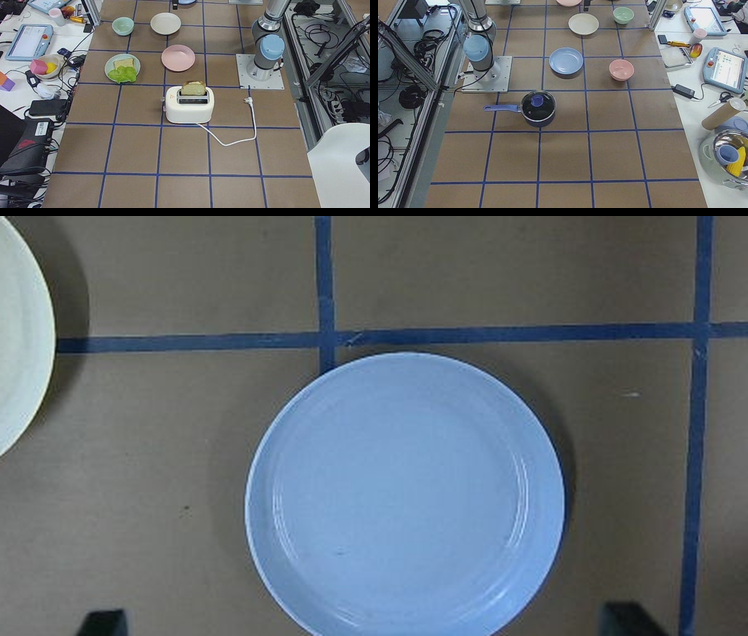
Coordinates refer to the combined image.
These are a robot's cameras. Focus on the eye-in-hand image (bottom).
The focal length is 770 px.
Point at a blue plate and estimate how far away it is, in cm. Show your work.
Pixel: (407, 506)
Edge pixels: (293, 619), (516, 395)
Span in pixels = √((516 - 293)² + (619 - 395)²) = 316 px
Real span ≈ 20.2 cm
Distance from the camera = focal length · real span / span in pixels = 770 · 20.2 / 316 = 49.2 cm
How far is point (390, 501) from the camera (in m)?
0.504
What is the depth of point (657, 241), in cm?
48.5
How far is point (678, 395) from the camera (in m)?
0.497
